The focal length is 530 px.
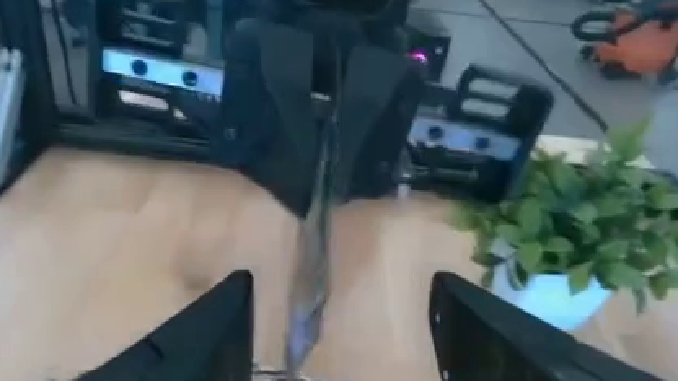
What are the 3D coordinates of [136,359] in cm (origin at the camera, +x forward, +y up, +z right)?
(6.5, -2.2, -2.6)

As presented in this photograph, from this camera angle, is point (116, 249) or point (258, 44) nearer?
point (258, 44)

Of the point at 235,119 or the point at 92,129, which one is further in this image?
the point at 92,129

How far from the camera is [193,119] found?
0.727ft

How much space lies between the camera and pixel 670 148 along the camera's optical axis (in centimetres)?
288.5

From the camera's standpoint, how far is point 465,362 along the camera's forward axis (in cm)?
9.1

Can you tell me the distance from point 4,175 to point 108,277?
206mm

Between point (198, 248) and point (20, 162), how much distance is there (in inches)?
9.78

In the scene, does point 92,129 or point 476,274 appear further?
point 92,129

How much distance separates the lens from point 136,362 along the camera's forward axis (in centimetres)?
6.4

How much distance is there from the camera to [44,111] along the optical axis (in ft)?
1.851

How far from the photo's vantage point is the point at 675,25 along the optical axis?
3.575m

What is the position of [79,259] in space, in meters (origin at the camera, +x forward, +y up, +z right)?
(0.430, -0.059, -0.224)

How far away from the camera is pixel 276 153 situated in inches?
6.93

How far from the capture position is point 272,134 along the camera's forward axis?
7.04 inches

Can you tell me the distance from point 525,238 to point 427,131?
178mm

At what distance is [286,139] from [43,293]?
32.5cm
